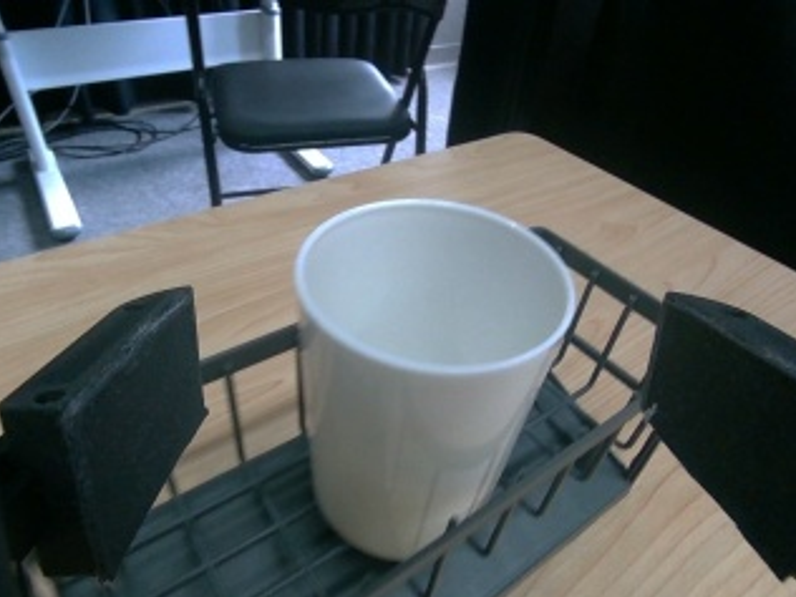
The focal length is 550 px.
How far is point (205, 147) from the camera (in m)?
1.007
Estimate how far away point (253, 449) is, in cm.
27.0
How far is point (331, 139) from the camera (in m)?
1.001
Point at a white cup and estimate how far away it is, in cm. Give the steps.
Pixel: (437, 295)
Endpoints: (429, 200), (449, 520)
Apparent size = sqrt((449 - 429)**2 + (520 - 200)**2) = 321 px
Actual size ~ 9.9 cm
Distance from the camera = focal length * actual size / apparent size = 550 * 9.9 / 321 = 17.0 cm
